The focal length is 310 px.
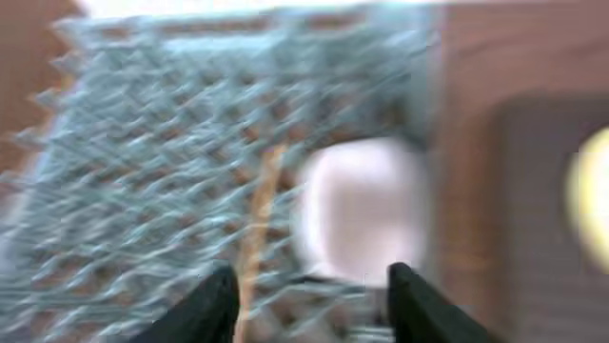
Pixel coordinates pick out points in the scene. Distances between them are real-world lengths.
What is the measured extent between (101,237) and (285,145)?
24.5 cm

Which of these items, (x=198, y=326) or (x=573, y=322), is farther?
(x=573, y=322)

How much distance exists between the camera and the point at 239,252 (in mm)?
320

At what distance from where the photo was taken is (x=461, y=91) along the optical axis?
1.096 feet

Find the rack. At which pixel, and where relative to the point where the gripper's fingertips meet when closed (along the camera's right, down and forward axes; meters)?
[143, 143], offset (-0.210, -0.071, 0.302)

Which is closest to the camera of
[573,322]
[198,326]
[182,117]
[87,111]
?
[198,326]

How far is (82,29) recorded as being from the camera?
0.425 m

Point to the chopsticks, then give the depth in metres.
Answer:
[254,229], 0.325 metres

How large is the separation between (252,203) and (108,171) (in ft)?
0.678

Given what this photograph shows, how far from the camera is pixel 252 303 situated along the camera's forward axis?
29.9 cm

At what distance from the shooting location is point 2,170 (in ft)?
1.414

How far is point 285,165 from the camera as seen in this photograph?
343 millimetres

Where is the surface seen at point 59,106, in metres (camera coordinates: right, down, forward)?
(-0.387, -0.104, 0.479)

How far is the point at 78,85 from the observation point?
0.455 meters

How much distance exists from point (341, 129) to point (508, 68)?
0.627ft

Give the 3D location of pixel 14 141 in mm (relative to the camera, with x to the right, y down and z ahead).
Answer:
(-421, -44, 441)

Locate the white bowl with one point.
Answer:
[362, 210]

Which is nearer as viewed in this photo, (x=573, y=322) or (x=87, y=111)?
(x=573, y=322)

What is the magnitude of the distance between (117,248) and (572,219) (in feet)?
1.501

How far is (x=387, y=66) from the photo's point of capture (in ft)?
1.170
